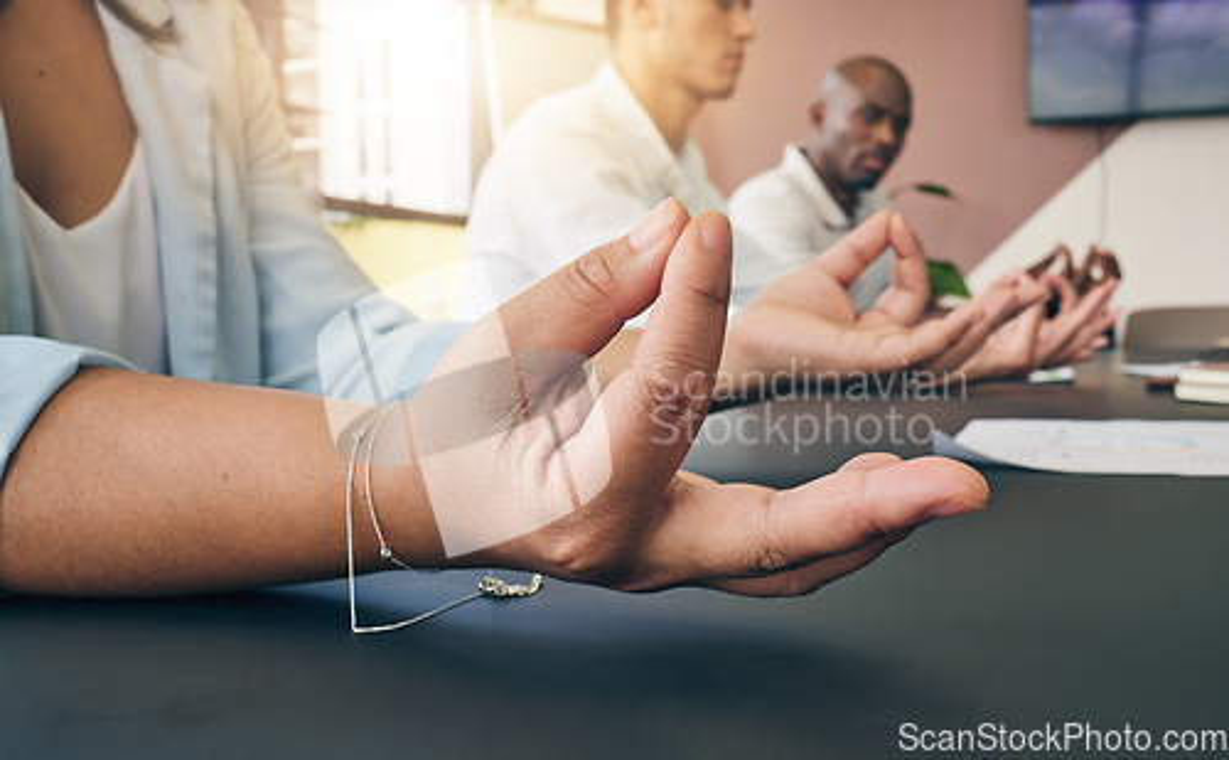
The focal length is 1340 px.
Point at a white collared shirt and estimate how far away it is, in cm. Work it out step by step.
Pixel: (583, 190)
Edge pixels: (470, 215), (704, 166)
Size in the image = sqrt((704 - 470)^2 + (215 - 166)^2) = 239 px
Actual size: about 38.0 cm
Depth = focal length * actual size / size in the image = 1340 * 38.0 / 239 = 213.1 cm
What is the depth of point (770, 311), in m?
1.432
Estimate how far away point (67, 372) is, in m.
1.014
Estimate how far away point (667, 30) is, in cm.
235.3
